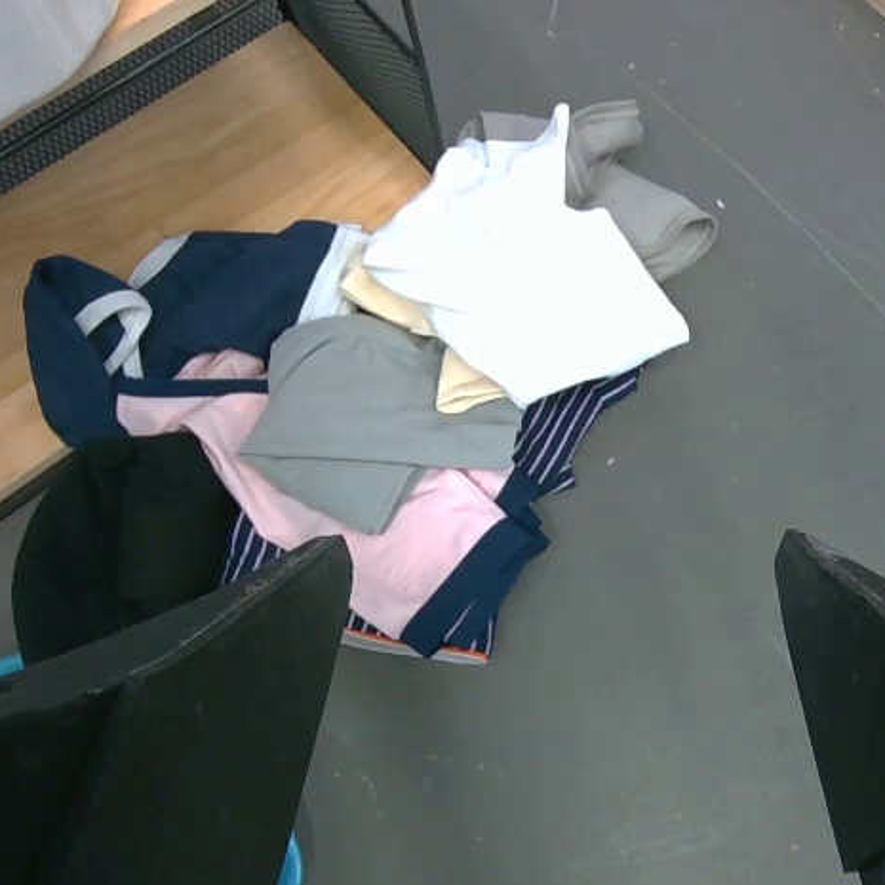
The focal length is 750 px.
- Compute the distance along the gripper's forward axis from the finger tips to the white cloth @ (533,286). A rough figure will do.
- 19 centimeters.
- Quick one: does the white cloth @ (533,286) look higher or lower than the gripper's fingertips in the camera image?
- Higher.
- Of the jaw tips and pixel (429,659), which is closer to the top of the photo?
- The jaw tips.
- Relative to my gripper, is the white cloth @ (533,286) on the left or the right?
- Left.
